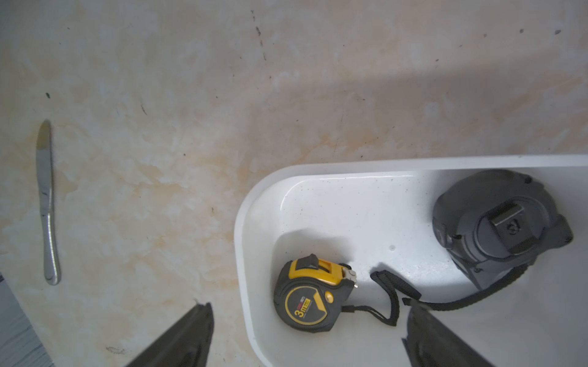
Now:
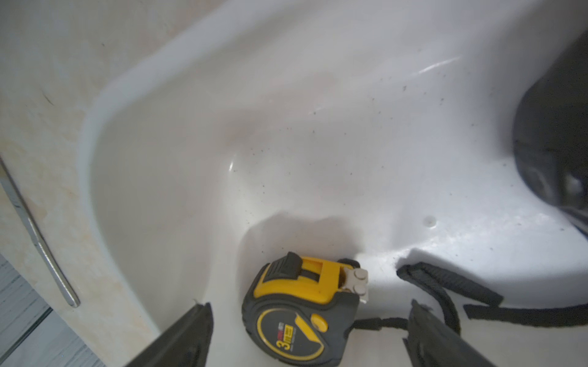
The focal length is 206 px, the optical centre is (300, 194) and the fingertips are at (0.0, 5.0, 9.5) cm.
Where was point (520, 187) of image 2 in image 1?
[433, 237]
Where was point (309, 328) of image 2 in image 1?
[321, 300]
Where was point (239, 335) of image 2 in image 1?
[267, 306]
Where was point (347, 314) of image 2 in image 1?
[346, 293]
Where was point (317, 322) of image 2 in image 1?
[328, 296]
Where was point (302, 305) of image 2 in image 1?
[321, 285]
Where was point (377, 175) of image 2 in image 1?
[370, 218]
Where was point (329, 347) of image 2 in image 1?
[330, 314]
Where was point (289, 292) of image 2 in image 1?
[314, 276]
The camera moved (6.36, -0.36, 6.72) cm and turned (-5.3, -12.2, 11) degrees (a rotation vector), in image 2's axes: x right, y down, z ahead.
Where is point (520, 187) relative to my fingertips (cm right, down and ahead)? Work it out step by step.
Same point in image 1: (433, 237)
Lens distortion: small, but non-square pixels can throw off triangulation
Estimated depth ≈ 8.5 cm
Right of the camera = (x - centre x) × depth / focal length = (520 - 300) × 8.5 / 206 = 9.1 cm
Down from the camera = (y - centre y) × depth / focal length = (187 - 194) × 8.5 / 206 = -0.3 cm
From the fingertips = (right, down, depth) - fingertips = (9.1, -0.3, 8.5) - (0.0, 5.0, 9.5) = (9.1, -5.3, -1.0) cm
Between the fingers? no
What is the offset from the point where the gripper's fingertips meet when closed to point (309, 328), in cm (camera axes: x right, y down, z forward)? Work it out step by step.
Same point in image 1: (321, 300)
Lens distortion: small
With the camera's turn undone = (321, 300) rotated by (5.3, 12.2, -11) degrees = (384, 272)
Disparity in x = 384 - 309 = 75 px
Pixels from centre = 384 - 300 = 84 px
Depth = (focal length × move right - pixels from centre × move ahead) / disparity = (206 × 6.36 - 84 × 6.72) / 75 = (1310.16 - 564.48) / 75 = 745.68 / 75 = 9.9 cm
Right of the camera ≈ 0.4 cm
Down from the camera ≈ 6.0 cm
From the fingertips = (right, down, depth) - fingertips = (0.4, 6.0, 9.9) - (0.0, 5.0, 9.5) = (0.4, 1.0, 0.4) cm
Between the fingers? maybe
